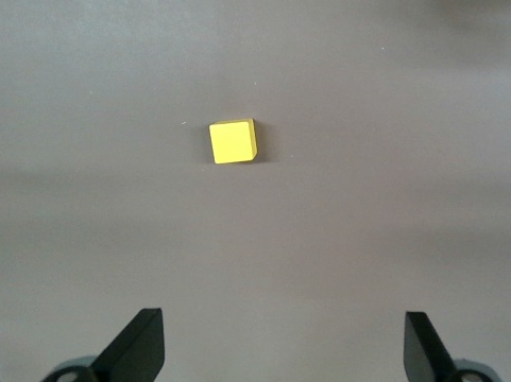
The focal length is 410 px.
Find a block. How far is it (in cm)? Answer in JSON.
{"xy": [233, 138], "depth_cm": 51.2}
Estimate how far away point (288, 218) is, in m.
0.59
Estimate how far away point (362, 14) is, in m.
0.52
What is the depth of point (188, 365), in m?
0.64
